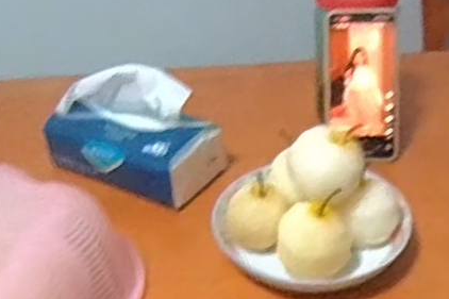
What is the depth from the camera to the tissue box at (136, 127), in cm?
69.1
